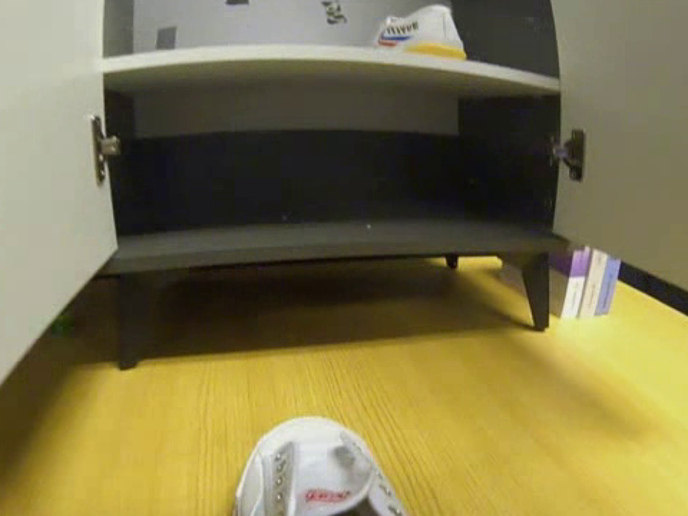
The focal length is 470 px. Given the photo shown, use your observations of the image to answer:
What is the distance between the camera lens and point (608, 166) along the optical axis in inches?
15.17

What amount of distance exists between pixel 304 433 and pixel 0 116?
0.27 metres

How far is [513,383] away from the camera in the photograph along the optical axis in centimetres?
40.0

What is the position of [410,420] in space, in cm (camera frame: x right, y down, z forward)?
(5.6, 14.4, 34.1)

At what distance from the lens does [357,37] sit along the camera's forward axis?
2.047 ft

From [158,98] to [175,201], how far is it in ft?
0.56

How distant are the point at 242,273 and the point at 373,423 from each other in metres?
0.41

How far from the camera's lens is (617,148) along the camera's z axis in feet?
1.22

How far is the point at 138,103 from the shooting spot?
563mm

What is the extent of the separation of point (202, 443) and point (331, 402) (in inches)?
4.57

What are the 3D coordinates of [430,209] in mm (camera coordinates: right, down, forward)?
(113, -73, 589)

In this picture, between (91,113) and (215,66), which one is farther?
(215,66)

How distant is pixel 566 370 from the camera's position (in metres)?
0.43

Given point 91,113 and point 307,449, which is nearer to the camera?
point 307,449

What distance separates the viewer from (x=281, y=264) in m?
0.73

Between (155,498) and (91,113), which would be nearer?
(155,498)

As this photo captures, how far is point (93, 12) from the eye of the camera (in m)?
0.29

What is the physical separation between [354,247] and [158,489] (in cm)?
28.0

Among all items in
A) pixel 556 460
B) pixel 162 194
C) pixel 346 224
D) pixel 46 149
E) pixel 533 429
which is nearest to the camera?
pixel 46 149

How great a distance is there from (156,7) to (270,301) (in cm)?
51.7

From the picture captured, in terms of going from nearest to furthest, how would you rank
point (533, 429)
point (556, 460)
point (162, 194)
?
point (556, 460) < point (533, 429) < point (162, 194)

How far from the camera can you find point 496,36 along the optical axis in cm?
55.0

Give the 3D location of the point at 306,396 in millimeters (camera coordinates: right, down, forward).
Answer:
(-31, 133, 371)
